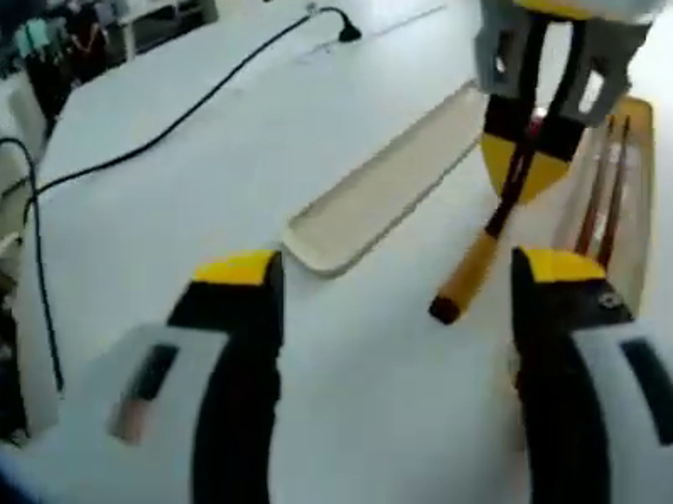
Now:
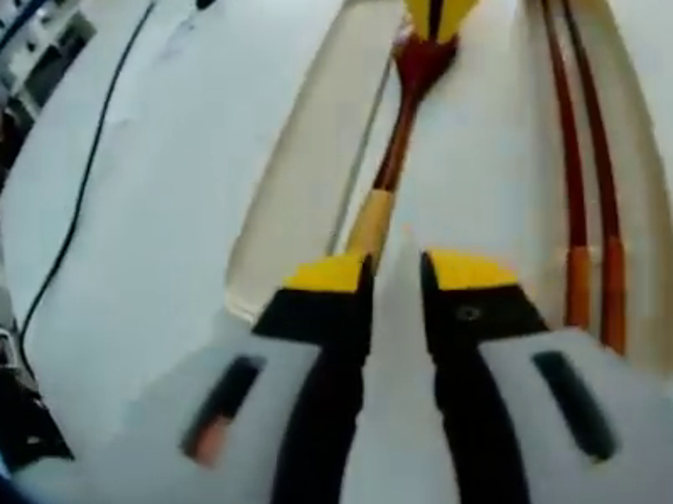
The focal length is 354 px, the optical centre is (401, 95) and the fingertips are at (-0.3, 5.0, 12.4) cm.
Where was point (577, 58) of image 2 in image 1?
[617, 176]
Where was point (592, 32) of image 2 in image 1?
[635, 163]
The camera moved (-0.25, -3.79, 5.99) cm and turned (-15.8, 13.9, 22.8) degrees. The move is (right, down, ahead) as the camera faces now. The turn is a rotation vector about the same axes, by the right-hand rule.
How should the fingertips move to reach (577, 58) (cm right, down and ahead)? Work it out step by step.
Match in image 1: (617, 176)
Lens distortion: too large to triangulate
Depth ≈ 17.7 cm
Right of the camera ≈ 9.7 cm
Down from the camera ≈ -2.1 cm
Offset = (right, down, depth) − fingertips = (9.7, -2.1, 17.7) − (-0.3, 5.0, 12.4) = (10.0, -7.1, 5.3) cm
Would the fingertips close on that exact spot? no
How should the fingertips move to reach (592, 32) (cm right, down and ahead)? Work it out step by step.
Match in image 1: (635, 163)
Lens distortion: too large to triangulate
Depth ≈ 18.6 cm
Right of the camera ≈ 11.4 cm
Down from the camera ≈ -3.7 cm
Offset = (right, down, depth) − fingertips = (11.4, -3.7, 18.6) − (-0.3, 5.0, 12.4) = (11.7, -8.7, 6.2) cm
Would the fingertips close on that exact spot? no
